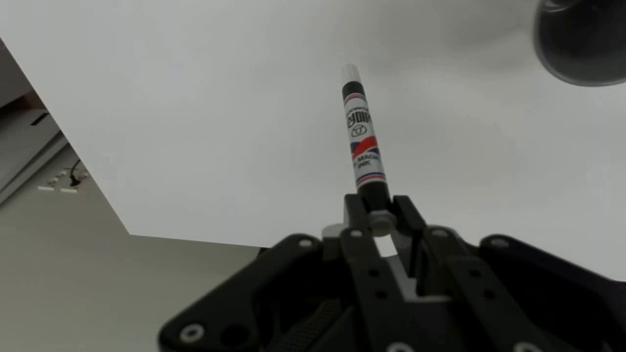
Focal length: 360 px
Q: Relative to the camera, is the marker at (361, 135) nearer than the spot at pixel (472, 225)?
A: Yes
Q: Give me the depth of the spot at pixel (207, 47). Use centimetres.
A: 40.8
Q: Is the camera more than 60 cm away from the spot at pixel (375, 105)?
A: No
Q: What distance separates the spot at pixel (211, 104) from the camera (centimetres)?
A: 45.4
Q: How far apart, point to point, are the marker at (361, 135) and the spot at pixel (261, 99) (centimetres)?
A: 25.4
